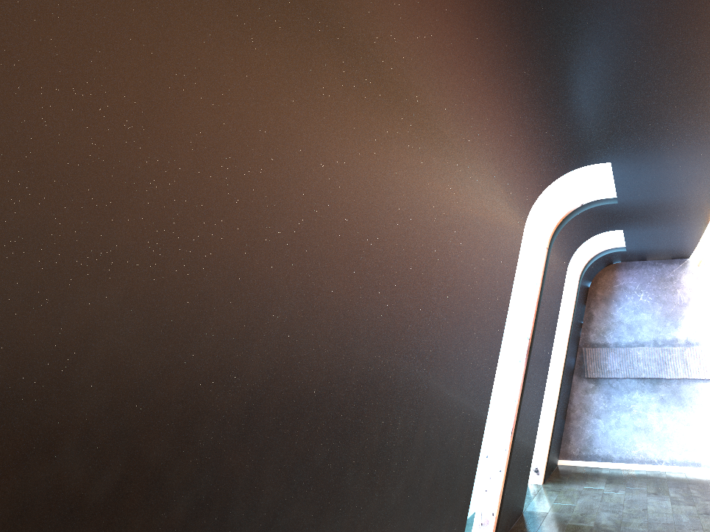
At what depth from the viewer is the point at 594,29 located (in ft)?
8.70

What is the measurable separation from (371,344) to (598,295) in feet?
29.2

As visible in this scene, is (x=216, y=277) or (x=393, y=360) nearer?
(x=216, y=277)

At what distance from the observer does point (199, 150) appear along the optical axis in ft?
4.59

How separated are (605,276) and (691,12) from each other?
8.53 meters

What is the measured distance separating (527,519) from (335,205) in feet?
20.5

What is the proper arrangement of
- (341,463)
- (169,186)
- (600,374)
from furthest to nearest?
(600,374), (341,463), (169,186)

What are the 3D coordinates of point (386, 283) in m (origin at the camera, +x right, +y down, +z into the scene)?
(0.12, 0.06, 2.55)

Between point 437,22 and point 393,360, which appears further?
point 393,360

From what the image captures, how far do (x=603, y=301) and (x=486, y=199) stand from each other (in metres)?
7.60

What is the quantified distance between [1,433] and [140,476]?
413mm

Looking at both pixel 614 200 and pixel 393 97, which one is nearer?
pixel 393 97

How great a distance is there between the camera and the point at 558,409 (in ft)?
30.5

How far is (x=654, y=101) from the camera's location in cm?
346

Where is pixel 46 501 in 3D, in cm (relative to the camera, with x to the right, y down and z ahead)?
(-56, 42, 126)

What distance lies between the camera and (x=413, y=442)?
10.8 feet

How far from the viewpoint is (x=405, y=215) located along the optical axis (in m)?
2.59

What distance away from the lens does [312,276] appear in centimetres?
199

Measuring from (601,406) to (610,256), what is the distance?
2489mm

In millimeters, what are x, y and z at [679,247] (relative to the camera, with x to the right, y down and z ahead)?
(4355, -254, 8694)

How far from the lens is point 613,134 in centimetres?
402

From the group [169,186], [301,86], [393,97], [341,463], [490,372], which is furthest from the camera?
[490,372]

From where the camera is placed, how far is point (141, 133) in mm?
1236
